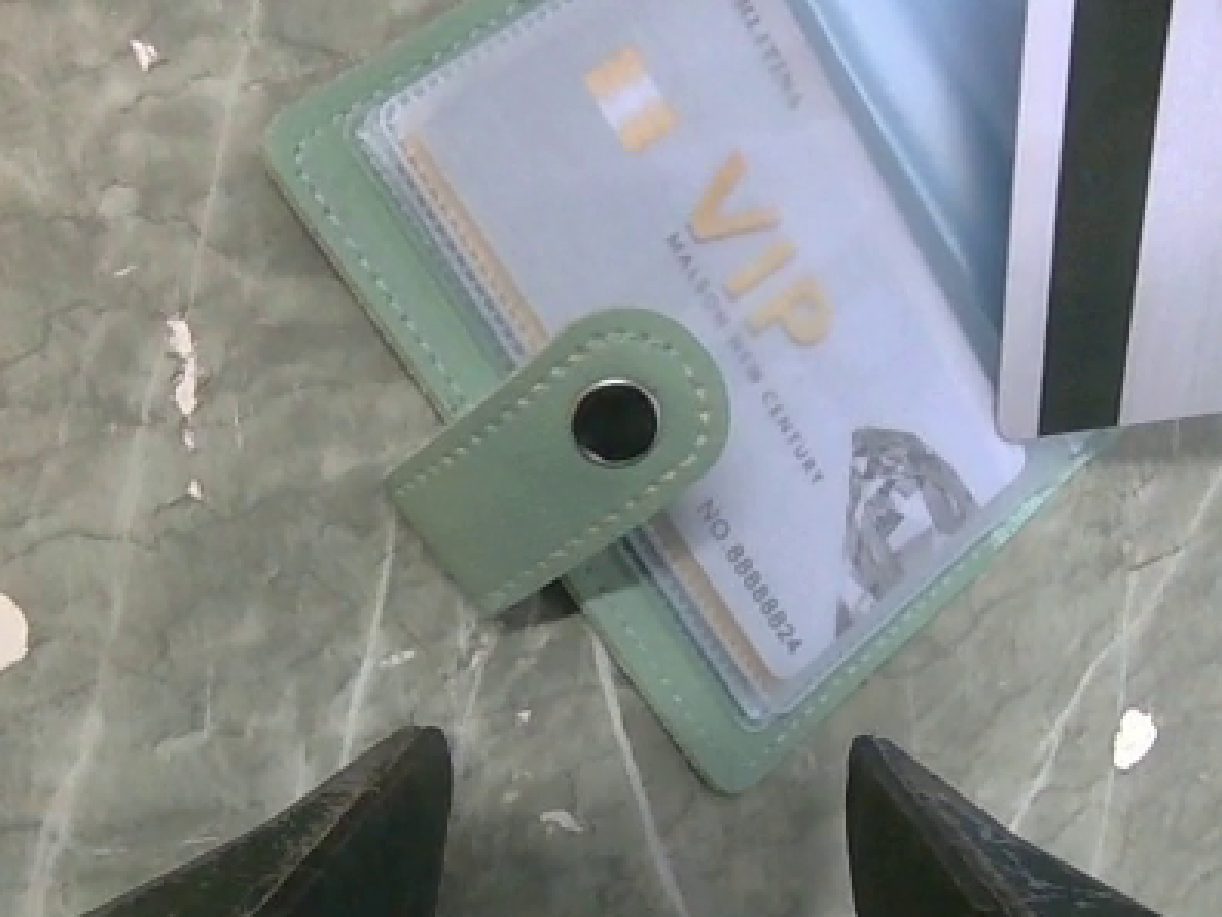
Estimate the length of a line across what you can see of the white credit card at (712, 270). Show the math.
Real size ≈ 9.2 cm
Edges: (540, 9), (921, 586)
Size in pixels = √((921 − 540)² + (586 − 9)²) = 691 px
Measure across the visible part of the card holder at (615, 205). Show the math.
Real size ≈ 10.4 cm
Edges: (470, 6), (862, 677)
Size in pixels = √((862 − 470)² + (677 − 6)²) = 777 px
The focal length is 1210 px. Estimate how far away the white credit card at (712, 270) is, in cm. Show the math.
Depth = focal length × real size / size in pixels = 1210 × 9.2 / 691 = 16.1 cm
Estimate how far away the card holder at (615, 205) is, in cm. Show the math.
Depth = focal length × real size / size in pixels = 1210 × 10.4 / 777 = 16.2 cm
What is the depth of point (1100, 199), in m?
0.160
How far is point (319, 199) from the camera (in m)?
0.144
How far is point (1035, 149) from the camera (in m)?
0.156
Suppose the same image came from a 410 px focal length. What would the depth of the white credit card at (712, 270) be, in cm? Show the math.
Depth = focal length × real size / size in pixels = 410 × 9.2 / 691 = 5.5 cm
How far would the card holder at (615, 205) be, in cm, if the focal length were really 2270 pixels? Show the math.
Depth = focal length × real size / size in pixels = 2270 × 10.4 / 777 = 30.4 cm
